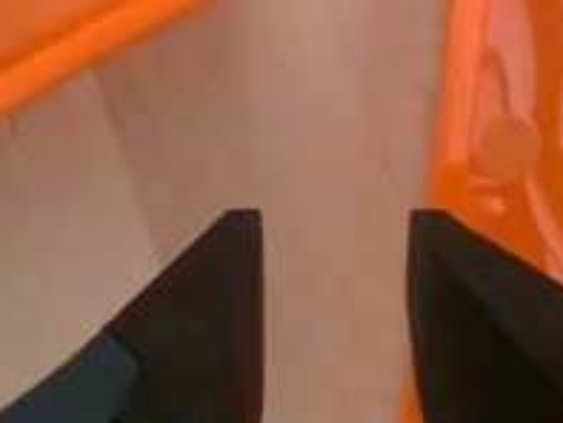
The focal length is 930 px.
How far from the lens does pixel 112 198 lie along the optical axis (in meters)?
0.17

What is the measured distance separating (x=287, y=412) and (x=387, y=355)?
0.85 inches

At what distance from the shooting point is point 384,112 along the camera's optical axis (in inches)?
6.83

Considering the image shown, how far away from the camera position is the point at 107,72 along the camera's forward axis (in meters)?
0.17

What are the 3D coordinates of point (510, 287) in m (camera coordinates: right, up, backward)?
(0.020, -0.007, -0.085)

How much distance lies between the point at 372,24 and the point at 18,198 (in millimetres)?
74

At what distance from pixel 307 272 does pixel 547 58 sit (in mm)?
59

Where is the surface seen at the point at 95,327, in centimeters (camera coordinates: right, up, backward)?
(-3.5, -2.1, -17.6)

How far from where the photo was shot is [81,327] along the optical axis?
0.576 ft

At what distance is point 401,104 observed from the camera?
17.3 centimetres

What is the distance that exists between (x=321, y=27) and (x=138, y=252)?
0.05 metres

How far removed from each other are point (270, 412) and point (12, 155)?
68mm

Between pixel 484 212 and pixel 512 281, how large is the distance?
0.285ft

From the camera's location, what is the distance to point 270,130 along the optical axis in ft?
0.57

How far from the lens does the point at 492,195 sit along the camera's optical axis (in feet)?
0.56

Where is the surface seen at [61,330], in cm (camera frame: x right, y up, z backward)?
(-4.1, -2.2, -17.5)

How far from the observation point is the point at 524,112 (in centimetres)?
16.9

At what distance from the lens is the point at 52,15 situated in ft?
0.55
